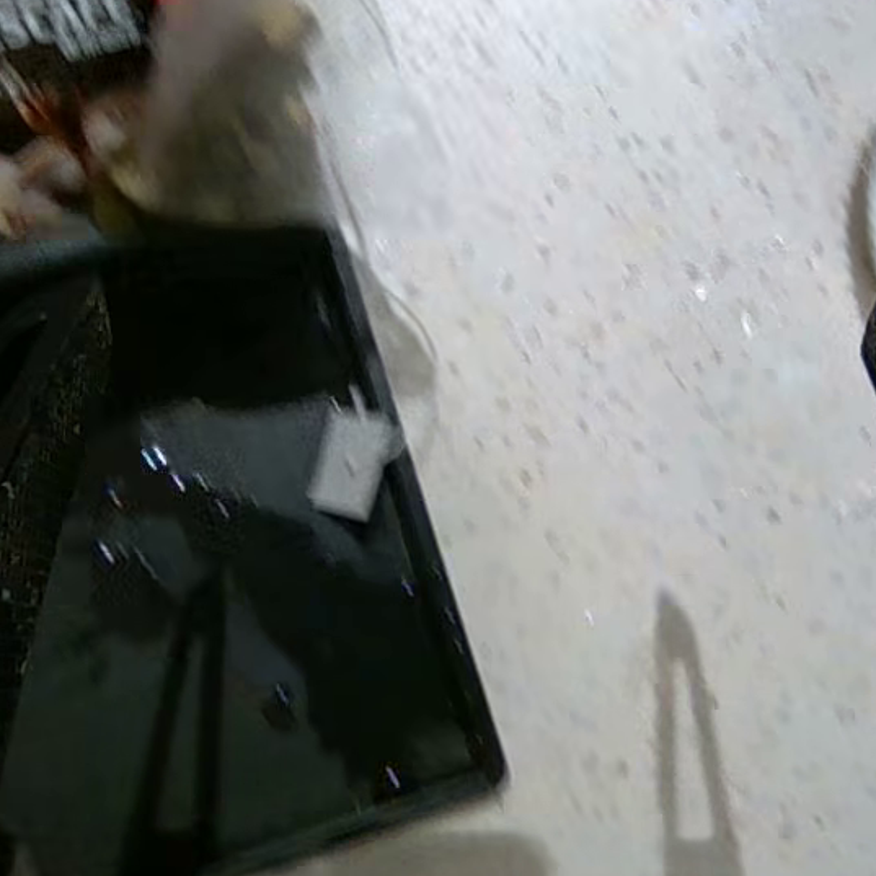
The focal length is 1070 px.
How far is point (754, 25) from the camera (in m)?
0.262
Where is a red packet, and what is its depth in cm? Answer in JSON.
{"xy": [12, 17], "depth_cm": 19.2}
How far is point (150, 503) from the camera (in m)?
0.230
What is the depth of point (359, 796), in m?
0.227
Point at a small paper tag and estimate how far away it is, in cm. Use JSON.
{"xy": [349, 464], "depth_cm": 22.4}
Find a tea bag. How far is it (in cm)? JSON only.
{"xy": [221, 121], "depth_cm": 15.8}
